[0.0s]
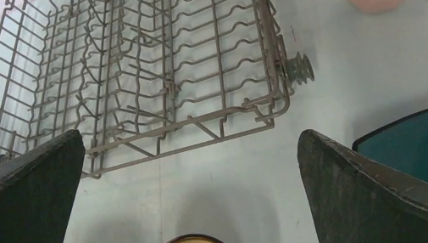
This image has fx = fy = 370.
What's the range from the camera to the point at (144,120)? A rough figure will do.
The z-distance from the camera to the point at (144,120) is 49 cm.

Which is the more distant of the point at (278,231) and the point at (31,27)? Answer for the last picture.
Comparing how far the point at (278,231) and the point at (31,27) are from the camera, the farther is the point at (31,27).

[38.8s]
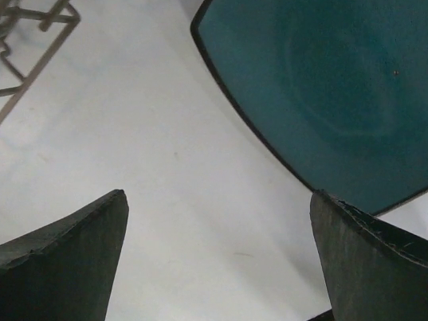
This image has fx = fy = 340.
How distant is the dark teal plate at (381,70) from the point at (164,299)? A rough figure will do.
Going straight from the point at (164,299) to the dark teal plate at (381,70) covers 24 cm.

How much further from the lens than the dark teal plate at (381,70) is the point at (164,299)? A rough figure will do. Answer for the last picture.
From the camera, the point at (164,299) is more distant than the dark teal plate at (381,70) by 9 cm.

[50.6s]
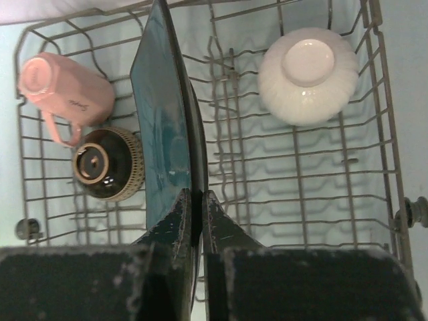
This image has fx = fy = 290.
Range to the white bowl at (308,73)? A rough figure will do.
From the lens, the white bowl at (308,73) is about 32 cm away.

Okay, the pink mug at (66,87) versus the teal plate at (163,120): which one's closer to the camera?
Of the pink mug at (66,87) and the teal plate at (163,120), nearest the camera position is the teal plate.

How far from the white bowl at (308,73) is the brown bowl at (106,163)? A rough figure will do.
Measured point to point, the brown bowl at (106,163) and the white bowl at (308,73) are 27 cm apart.

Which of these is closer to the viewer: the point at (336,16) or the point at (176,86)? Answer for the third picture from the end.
Comparing the point at (336,16) with the point at (176,86), the nearer to the camera is the point at (336,16).

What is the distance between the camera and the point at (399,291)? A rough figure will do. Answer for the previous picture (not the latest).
Judging by eye, the point at (399,291) is 8 cm from the camera.

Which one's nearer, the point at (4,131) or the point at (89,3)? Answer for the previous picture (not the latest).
Of the point at (4,131) and the point at (89,3), the shallower in depth is the point at (89,3).

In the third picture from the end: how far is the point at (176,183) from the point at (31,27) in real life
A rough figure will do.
The distance separating the point at (31,27) and the point at (176,183) is roughly 51 cm.

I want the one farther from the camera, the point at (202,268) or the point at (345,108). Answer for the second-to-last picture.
Of the point at (202,268) and the point at (345,108), the camera is farther from the point at (202,268).

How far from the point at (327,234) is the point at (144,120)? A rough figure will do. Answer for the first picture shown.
The distance separating the point at (144,120) and the point at (327,234) is roughly 39 cm.

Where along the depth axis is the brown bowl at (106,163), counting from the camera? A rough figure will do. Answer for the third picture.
In camera coordinates, the brown bowl at (106,163) has a depth of 37 cm.

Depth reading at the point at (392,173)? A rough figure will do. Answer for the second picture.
From where the picture was taken, the point at (392,173) is about 22 cm away.

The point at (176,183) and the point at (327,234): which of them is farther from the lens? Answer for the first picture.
In terms of distance to the camera, between the point at (176,183) and the point at (327,234) the larger belongs to the point at (176,183).

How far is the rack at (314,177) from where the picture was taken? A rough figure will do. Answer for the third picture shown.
The rack at (314,177) lies at roughly 38 cm from the camera.

